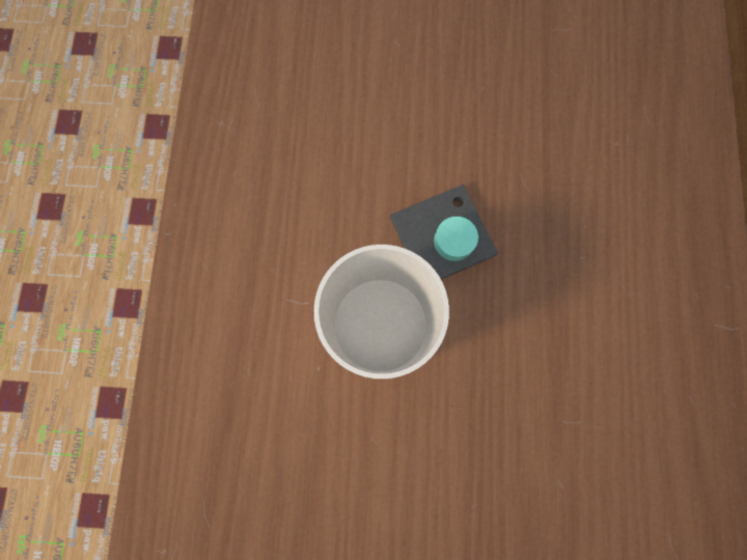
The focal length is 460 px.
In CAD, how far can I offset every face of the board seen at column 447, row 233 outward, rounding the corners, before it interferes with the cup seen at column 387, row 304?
roughly 0.007 m
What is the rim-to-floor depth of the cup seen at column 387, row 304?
roughly 0.099 m
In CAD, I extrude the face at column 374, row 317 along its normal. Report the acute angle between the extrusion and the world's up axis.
roughly 0 degrees
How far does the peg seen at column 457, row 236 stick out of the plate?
roughly 0.014 m
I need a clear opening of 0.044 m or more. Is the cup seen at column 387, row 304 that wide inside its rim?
yep
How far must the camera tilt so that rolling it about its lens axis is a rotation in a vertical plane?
roughly 79 degrees
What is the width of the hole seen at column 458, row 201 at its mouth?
roughly 0.009 m
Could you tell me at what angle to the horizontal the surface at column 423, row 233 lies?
roughly 0 degrees
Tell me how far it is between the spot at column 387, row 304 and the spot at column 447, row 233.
roughly 0.076 m
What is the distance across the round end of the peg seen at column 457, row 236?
roughly 0.034 m
